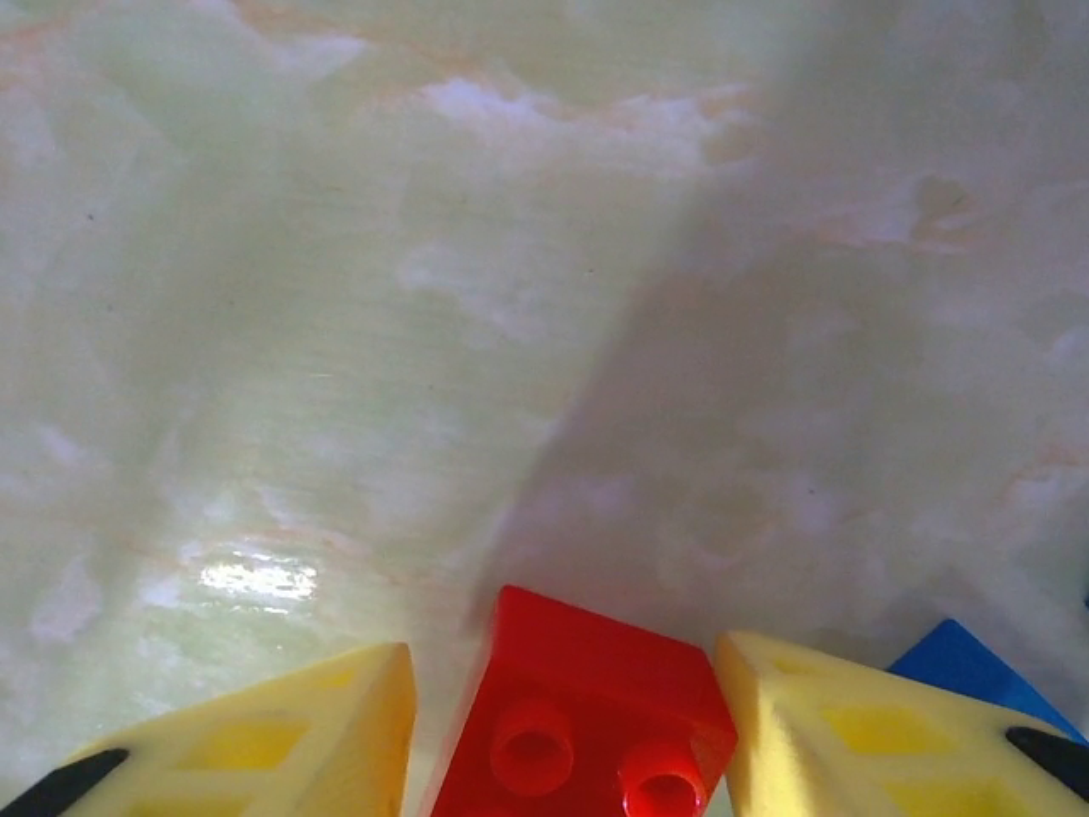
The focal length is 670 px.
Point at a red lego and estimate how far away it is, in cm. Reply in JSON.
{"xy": [587, 724], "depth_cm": 7.9}
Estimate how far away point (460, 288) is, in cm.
8.7
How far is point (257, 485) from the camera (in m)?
0.093
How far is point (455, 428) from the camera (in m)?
0.091
